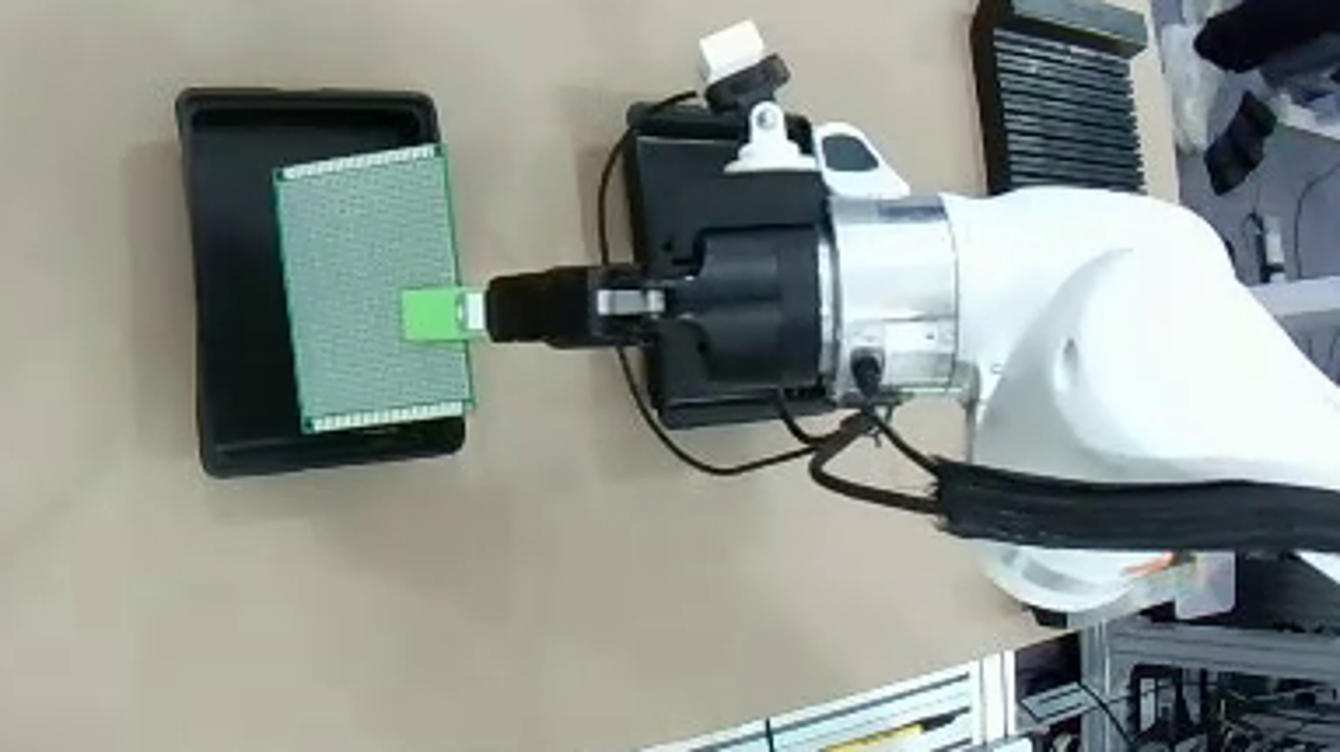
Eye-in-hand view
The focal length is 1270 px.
closer to viewer the slotted rack at (1051, 78) vs the BCB at (358, 292):
the BCB
the BCB at (358, 292) grip opening:
0.077 meters
the BCB at (358, 292) longest visible dimension:
0.121 meters
Distance (the BCB at (358, 292), the slotted rack at (1051, 78)):
0.628 meters
